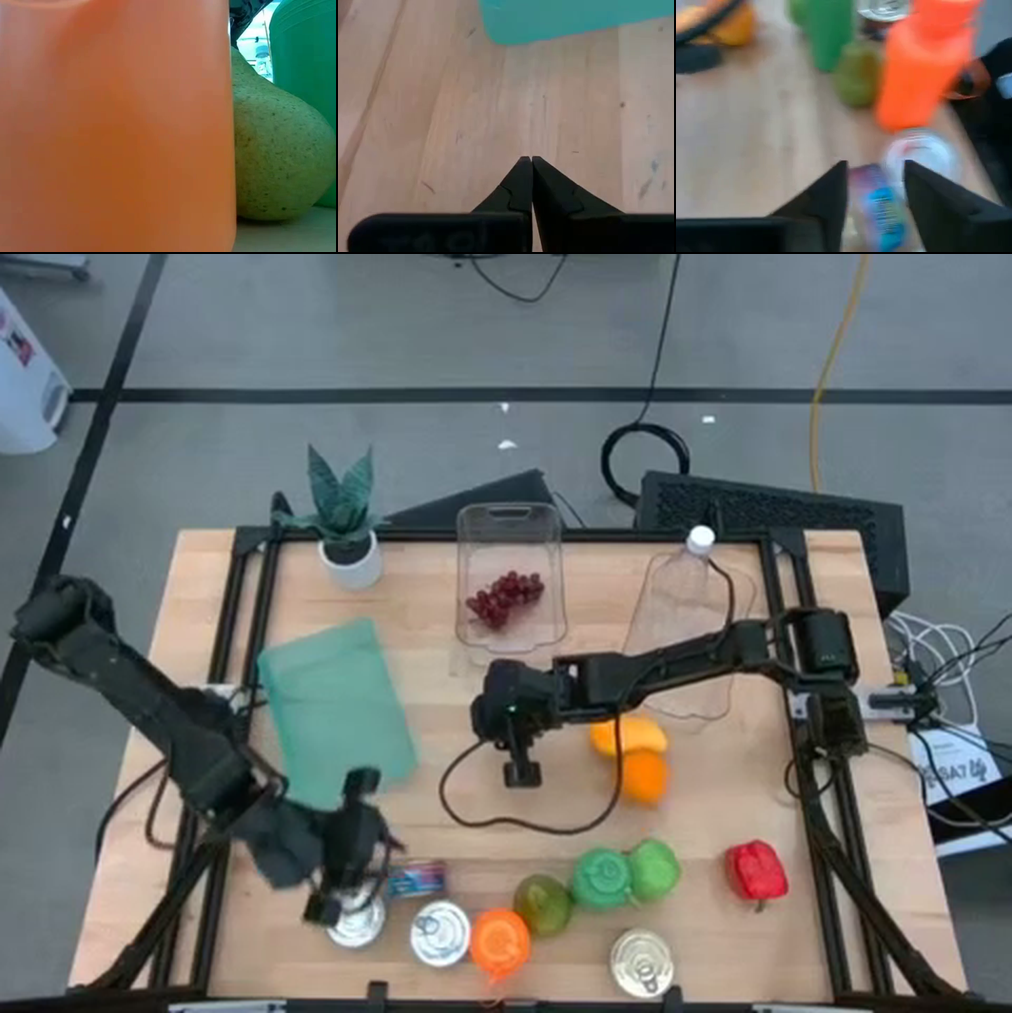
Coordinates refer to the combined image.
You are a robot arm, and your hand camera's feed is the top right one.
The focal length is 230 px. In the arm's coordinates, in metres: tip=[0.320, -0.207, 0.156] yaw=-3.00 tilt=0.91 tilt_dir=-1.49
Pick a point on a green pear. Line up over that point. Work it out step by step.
Green pear: at (856, 80)
Going straight down, the gripper lands at: (852, 223)
Offset right in the picture ≈ 0.000 m
Offset up in the picture ≈ 0.146 m
Picture right, in the arm's axes = (cos(yaw), sin(yaw)) = (cos(-3.00), sin(-3.00)) = (-0.990, -0.141)
Picture up, in the arm's axes = (-sin(yaw), cos(yaw)) = (0.141, -0.990)
Move = offset right * picture right + offset up * picture up = 0.000 * (-0.990, -0.141) + 0.146 * (0.141, -0.990) = (0.021, -0.145) m
New position = tip + move = (0.320, -0.207) + (0.021, -0.145) = (0.341, -0.352) m
Distance to move = sqrt(0.021^2 + (-0.145)^2) = 0.147 m
Already lined up (within 0.02 m)? 0.147 >= 0.02, so no
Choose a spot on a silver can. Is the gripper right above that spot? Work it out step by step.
Silver can: at (919, 155)
Going straight down, the gripper lands at: (852, 223)
Offset right in the picture ≈ 0.070 m
Offset up in the picture ≈ 0.064 m
Picture right, in the arm's axes = (cos(yaw), sin(yaw)) = (cos(-3.00), sin(-3.00)) = (-0.990, -0.141)
Picture up, in the arm's axes = (-sin(yaw), cos(yaw)) = (0.141, -0.990)
Move = offset right * picture right + offset up * picture up = 0.070 * (-0.990, -0.141) + 0.064 * (0.141, -0.990) = (-0.060, -0.073) m
New position = tip + move = (0.320, -0.207) + (-0.060, -0.073) = (0.260, -0.280) m
Distance to move = sqrt((-0.060)^2 + (-0.073)^2) = 0.094 m
Lined up (within 0.02 m)? 0.094 >= 0.02, so no
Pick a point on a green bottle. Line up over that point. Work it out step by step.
Green bottle: at (828, 28)
Going straight down, the gripper lands at: (852, 223)
Offset right in the picture ≈ -0.036 m
Offset up in the picture ≈ 0.206 m
Picture right, in the arm's axes = (cos(yaw), sin(yaw)) = (cos(-3.00), sin(-3.00)) = (-0.990, -0.141)
Picture up, in the arm's axes = (-sin(yaw), cos(yaw)) = (0.141, -0.990)
Move = offset right * picture right + offset up * picture up = -0.036 * (-0.990, -0.141) + 0.206 * (0.141, -0.990) = (0.065, -0.199) m
New position = tip + move = (0.320, -0.207) + (0.065, -0.199) = (0.385, -0.406) m
Distance to move = sqrt(0.065^2 + (-0.199)^2) = 0.209 m
Already lined up (within 0.02 m)? 0.209 >= 0.02, so no
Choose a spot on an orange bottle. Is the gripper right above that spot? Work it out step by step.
Orange bottle: at (926, 59)
Going straight down, the gripper lands at: (852, 223)
Offset right in the picture ≈ 0.050 m
Offset up in the picture ≈ 0.100 m
Picture right, in the arm's axes = (cos(yaw), sin(yaw)) = (cos(-3.00), sin(-3.00)) = (-0.990, -0.141)
Picture up, in the arm's axes = (-sin(yaw), cos(yaw)) = (0.141, -0.990)
Move = offset right * picture right + offset up * picture up = 0.050 * (-0.990, -0.141) + 0.100 * (0.141, -0.990) = (-0.035, -0.106) m
New position = tip + move = (0.320, -0.207) + (-0.035, -0.106) = (0.285, -0.313) m
Distance to move = sqrt((-0.035)^2 + (-0.106)^2) = 0.112 m
Lined up (within 0.02 m)? 0.112 >= 0.02, so no
